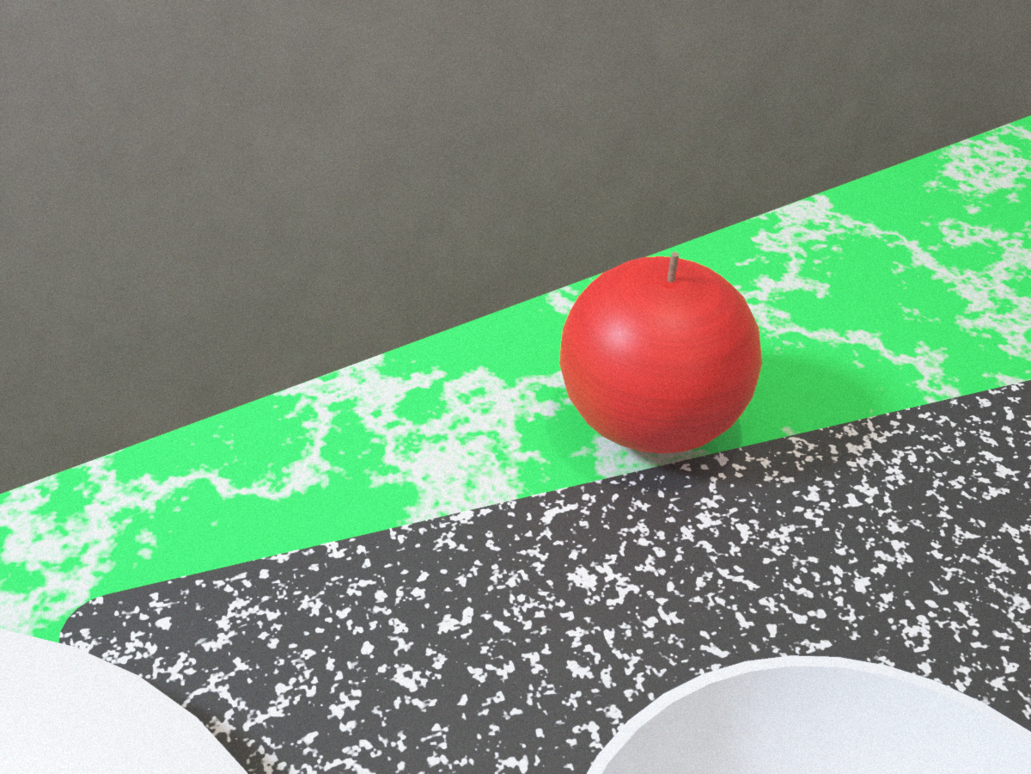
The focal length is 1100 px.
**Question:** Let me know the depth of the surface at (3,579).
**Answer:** 33.8 cm

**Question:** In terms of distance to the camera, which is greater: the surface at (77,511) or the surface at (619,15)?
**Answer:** the surface at (619,15)

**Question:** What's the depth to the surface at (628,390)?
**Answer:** 34.8 cm

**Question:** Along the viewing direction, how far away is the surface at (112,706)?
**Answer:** 28.6 cm

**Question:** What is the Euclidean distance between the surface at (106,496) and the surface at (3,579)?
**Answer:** 4.1 cm

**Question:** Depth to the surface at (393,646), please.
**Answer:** 32.3 cm

